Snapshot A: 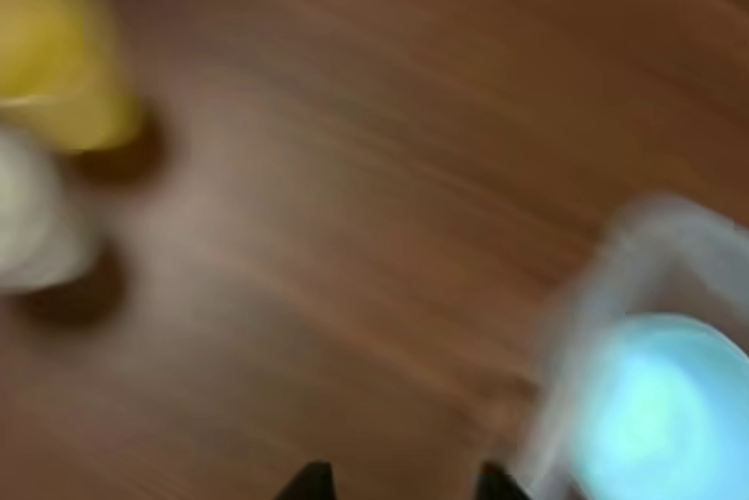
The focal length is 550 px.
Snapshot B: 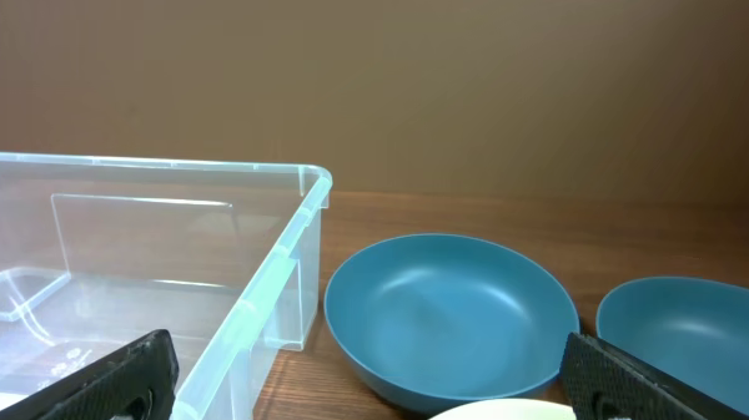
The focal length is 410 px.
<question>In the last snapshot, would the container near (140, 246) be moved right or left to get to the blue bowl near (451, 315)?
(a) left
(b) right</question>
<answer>b</answer>
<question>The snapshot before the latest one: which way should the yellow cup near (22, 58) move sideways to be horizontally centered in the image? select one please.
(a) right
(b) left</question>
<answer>a</answer>
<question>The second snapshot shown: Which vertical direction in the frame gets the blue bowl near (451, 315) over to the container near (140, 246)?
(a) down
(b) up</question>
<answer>b</answer>
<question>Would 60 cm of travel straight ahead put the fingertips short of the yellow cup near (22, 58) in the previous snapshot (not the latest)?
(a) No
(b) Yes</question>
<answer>a</answer>
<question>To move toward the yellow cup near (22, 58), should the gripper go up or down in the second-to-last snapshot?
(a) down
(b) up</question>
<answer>b</answer>
